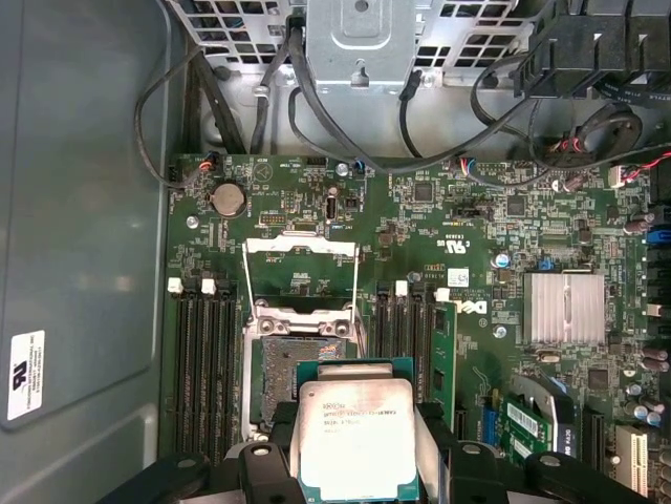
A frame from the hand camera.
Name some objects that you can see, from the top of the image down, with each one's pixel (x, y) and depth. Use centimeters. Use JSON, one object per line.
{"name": "black cable", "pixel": [299, 60], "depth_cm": 19.5}
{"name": "black cable", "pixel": [414, 81], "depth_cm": 26.6}
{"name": "black cable", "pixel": [608, 87], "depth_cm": 19.8}
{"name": "black cable", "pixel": [262, 102], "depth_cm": 28.1}
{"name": "black cable", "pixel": [478, 110], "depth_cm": 25.0}
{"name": "black cable", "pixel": [224, 121], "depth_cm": 27.7}
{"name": "black cable", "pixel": [295, 128], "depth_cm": 21.7}
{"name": "black cable", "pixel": [138, 134], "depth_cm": 22.7}
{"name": "green computer motherboard", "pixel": [483, 288], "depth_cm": 25.8}
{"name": "black memory slot", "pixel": [184, 303], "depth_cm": 25.7}
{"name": "black memory slot", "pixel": [382, 307], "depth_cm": 25.6}
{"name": "silver heatsink", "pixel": [558, 308], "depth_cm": 24.6}
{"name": "black memory slot", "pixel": [229, 338], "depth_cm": 25.9}
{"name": "black memory slot", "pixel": [195, 347], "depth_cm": 26.0}
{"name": "black memory slot", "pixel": [217, 454], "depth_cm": 25.6}

